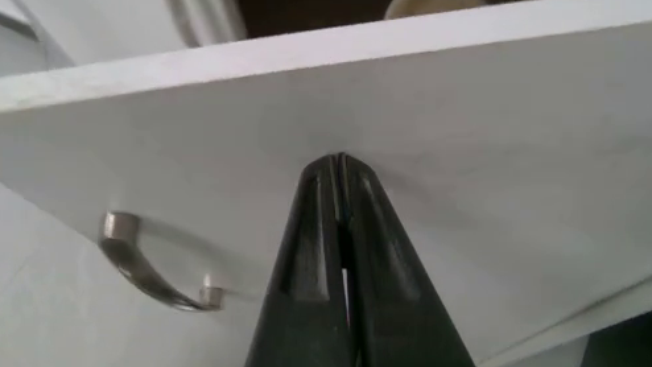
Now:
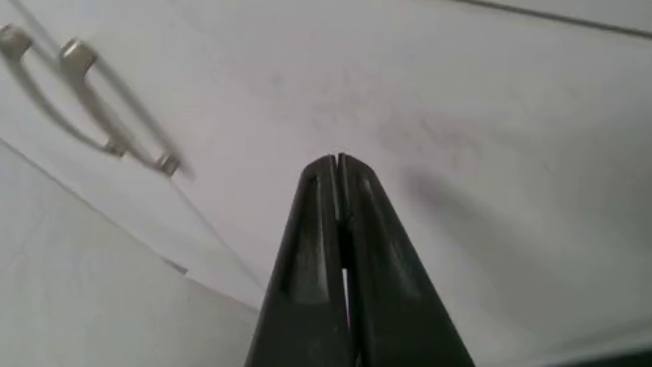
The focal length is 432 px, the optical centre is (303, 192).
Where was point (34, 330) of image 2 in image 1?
[80, 285]
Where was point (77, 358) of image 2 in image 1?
[118, 314]
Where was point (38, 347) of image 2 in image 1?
[83, 301]
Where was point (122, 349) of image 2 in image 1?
[161, 310]
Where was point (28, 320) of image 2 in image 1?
[75, 275]
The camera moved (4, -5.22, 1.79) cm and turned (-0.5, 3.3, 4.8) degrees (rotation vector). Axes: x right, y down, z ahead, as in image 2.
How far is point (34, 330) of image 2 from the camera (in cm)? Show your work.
Match in image 1: (80, 285)
Lens distortion: small
With the camera's turn undone = (80, 285) rotated by (0.5, -3.3, -4.8) degrees = (57, 304)
Shift in y = 304 - 330 = -26 px
Pixels from centre = 304 - 192 = 112 px
Depth = (focal length * move down - pixels from centre * move ahead) / shift = (432 * (-5.22) - 112 * 1.79) / (-26) = (-2255.04 - 200.48) / (-26) = -2455.52 / (-26) = 94.4 cm
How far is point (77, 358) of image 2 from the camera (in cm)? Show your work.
Match in image 1: (118, 314)
Lens distortion: small
With the camera's turn undone = (118, 314) rotated by (0.5, -3.3, -4.8) degrees = (99, 330)
Shift in y = 330 - 358 = -28 px
Pixels from centre = 330 - 192 = 138 px
Depth = (focal length * move down - pixels from centre * move ahead) / shift = (432 * (-5.22) - 138 * 1.79) / (-28) = (-2255.04 - 247.02) / (-28) = -2502.06 / (-28) = 89.4 cm
